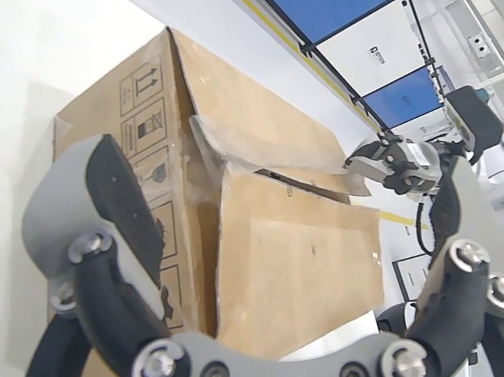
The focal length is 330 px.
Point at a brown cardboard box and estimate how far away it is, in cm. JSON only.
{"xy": [269, 258], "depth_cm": 22.8}
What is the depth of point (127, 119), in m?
0.248
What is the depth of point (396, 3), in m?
3.037
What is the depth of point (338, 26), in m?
3.193
